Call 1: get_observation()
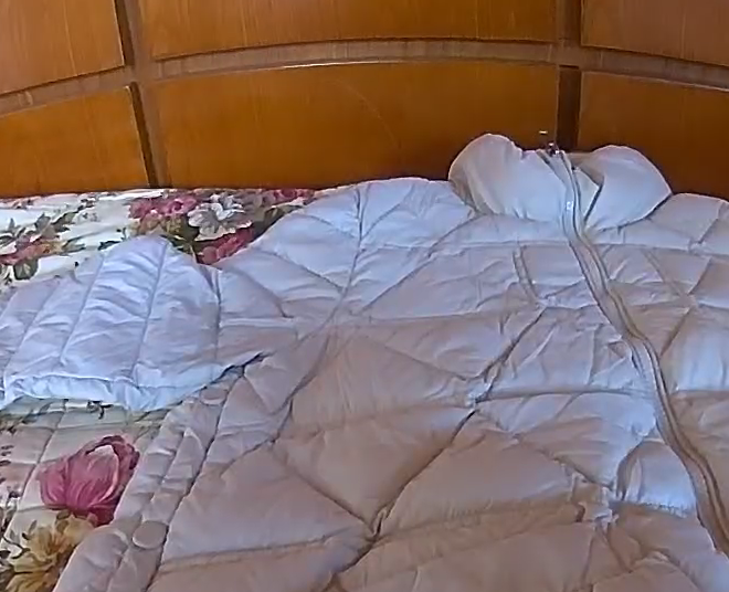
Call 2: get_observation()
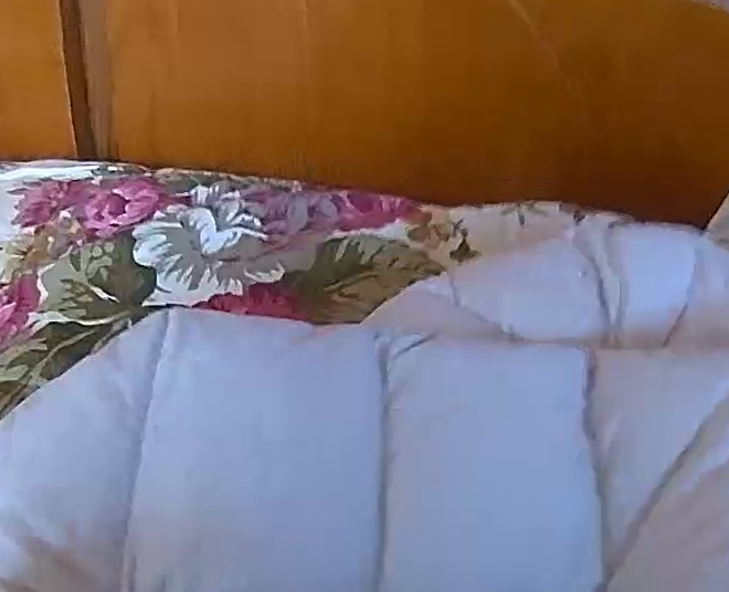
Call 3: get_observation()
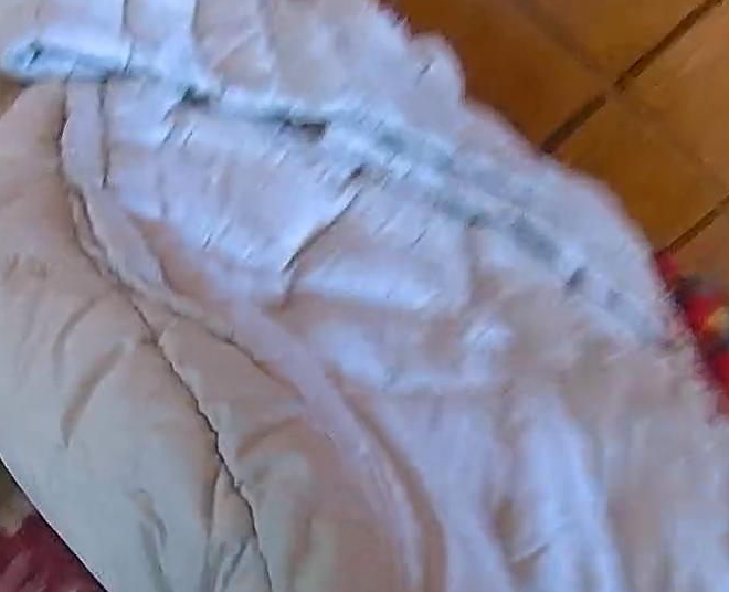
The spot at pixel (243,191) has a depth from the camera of 29.0 cm.
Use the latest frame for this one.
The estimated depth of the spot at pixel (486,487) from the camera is 23.1 cm.
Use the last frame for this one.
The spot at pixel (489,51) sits 76.5 cm from the camera.
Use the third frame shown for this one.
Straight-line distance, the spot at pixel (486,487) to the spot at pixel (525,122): 71.3 cm.
